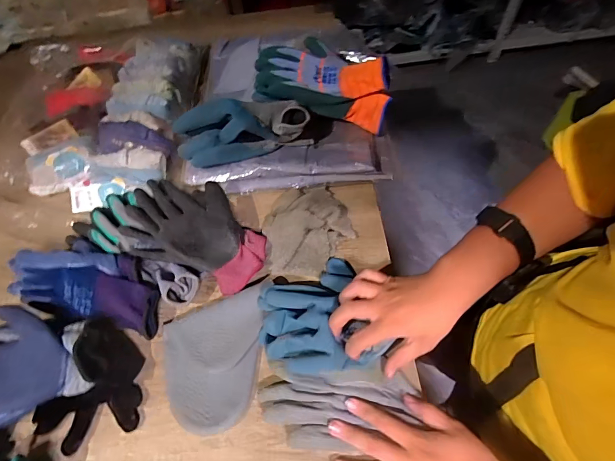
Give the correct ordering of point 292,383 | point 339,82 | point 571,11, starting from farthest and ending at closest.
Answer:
point 571,11, point 339,82, point 292,383

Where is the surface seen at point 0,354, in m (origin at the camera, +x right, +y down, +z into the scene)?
(-0.371, 0.149, 0.444)

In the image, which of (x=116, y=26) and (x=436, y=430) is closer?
(x=436, y=430)

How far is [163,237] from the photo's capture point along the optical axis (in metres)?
0.519

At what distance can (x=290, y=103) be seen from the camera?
0.569m

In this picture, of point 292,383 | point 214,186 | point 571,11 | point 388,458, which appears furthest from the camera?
point 571,11

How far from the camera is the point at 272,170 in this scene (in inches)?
22.83

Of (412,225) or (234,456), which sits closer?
(234,456)

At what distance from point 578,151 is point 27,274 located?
66.6 cm

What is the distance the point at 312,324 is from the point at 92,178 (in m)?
0.432

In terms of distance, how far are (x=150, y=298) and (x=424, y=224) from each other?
4.456 ft

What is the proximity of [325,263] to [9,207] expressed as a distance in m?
0.540

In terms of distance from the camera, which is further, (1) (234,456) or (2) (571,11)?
(2) (571,11)

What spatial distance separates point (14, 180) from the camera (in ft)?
2.061

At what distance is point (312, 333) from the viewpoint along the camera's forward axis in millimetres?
430

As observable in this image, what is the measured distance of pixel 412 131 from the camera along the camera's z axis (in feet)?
6.235

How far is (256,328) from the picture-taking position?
0.469 m

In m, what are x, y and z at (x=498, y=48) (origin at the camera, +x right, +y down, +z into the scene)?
(1.146, -1.091, 2.205)

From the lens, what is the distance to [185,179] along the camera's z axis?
0.605m

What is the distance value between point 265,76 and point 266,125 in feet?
0.321

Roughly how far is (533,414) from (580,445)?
84 millimetres

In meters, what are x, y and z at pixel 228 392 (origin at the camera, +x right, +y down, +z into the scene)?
(-0.094, 0.192, 0.437)

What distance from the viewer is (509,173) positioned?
183.4 cm
